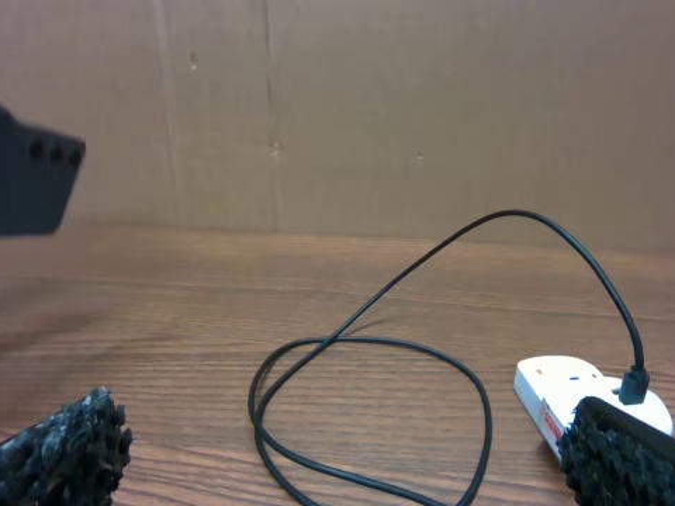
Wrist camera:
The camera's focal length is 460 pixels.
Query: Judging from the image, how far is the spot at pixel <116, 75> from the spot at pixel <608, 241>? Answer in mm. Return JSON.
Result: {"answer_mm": 683}
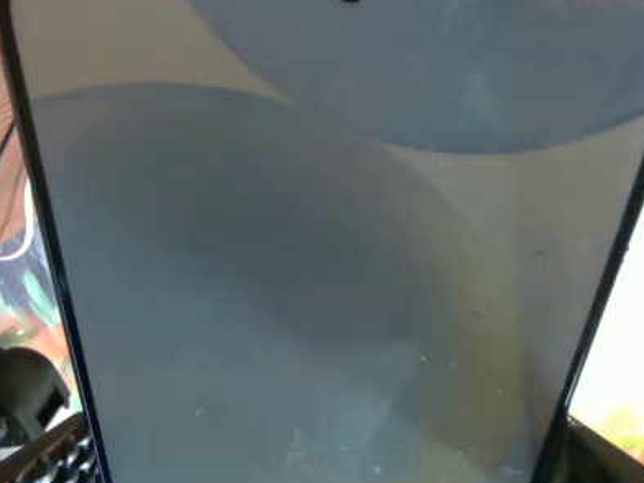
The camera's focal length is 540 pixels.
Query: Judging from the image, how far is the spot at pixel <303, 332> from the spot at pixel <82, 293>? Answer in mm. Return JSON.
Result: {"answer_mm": 31}
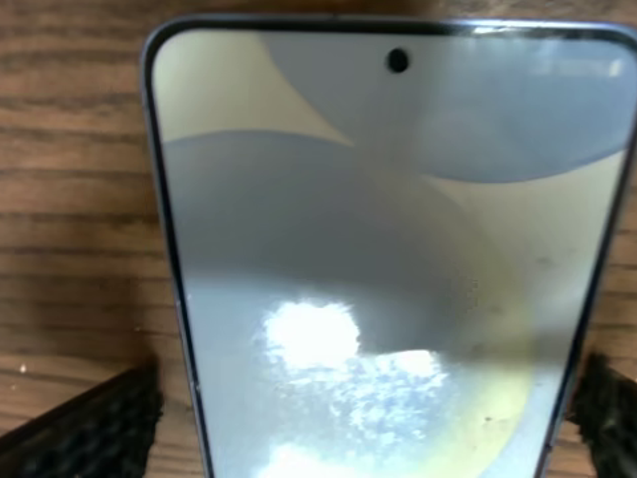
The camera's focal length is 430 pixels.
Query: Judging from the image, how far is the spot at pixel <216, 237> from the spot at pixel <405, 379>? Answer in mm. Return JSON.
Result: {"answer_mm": 50}
